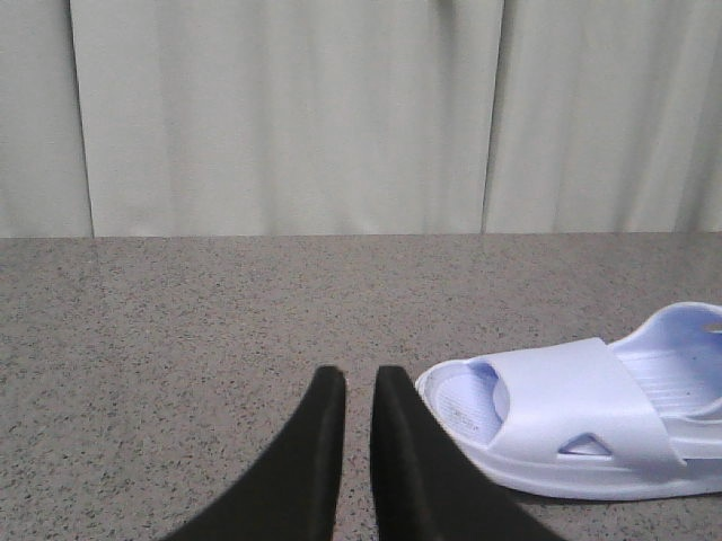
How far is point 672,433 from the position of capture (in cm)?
29.2

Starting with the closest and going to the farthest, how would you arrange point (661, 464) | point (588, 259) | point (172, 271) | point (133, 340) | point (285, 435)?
1. point (285, 435)
2. point (661, 464)
3. point (133, 340)
4. point (172, 271)
5. point (588, 259)

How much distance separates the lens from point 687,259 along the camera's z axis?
2.109ft

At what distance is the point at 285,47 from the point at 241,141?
10.5 centimetres

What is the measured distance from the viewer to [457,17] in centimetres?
57.9

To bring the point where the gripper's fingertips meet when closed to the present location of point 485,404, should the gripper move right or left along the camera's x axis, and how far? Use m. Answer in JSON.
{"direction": "right", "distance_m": 0.076}

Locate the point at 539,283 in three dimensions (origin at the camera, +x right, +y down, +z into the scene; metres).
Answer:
(0.180, 0.035, 0.562)

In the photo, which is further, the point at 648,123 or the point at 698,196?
the point at 698,196

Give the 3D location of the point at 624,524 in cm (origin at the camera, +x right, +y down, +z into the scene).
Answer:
(14.0, 14.8, 30.0)

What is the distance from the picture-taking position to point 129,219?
0.59 m

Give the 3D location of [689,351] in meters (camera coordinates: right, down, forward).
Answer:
(0.212, 0.066, 0.362)

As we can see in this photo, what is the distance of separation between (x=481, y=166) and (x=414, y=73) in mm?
132

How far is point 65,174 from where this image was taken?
56.4 cm

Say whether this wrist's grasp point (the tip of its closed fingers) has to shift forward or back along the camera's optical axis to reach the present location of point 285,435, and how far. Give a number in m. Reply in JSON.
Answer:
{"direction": "back", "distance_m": 0.032}

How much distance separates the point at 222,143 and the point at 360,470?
37.8 cm

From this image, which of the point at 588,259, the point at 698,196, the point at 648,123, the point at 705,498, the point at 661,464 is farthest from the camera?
the point at 698,196

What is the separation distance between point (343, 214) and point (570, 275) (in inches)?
9.98

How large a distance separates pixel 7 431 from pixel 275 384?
0.530 ft

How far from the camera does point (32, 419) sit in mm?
345

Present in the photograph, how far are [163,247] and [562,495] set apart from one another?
1.457 ft

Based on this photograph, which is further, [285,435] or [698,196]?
[698,196]

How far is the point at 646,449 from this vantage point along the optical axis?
0.29 m

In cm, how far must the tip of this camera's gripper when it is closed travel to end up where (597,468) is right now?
23.9

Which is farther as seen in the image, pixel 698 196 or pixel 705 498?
pixel 698 196

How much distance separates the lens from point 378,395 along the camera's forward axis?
9.9 centimetres

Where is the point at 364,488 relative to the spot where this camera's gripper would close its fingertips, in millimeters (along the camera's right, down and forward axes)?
(2, 101, 195)

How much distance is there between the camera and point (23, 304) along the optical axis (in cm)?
46.8
